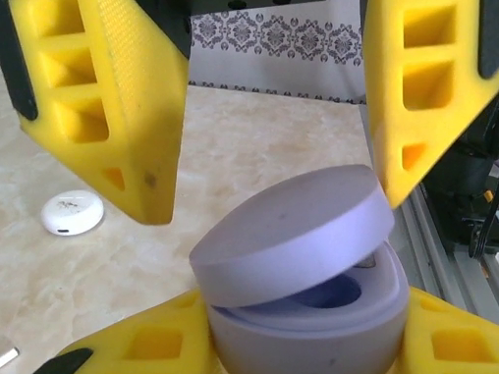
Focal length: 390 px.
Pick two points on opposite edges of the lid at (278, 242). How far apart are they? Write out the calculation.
True size ~ 3.6 cm
Edge pixels: (197, 278), (385, 195)
Size in the image = sqrt((385 - 197)**2 + (278 - 195)**2) = 206 px
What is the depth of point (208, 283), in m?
0.07
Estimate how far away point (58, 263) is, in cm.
31.0
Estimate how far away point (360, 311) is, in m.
0.06
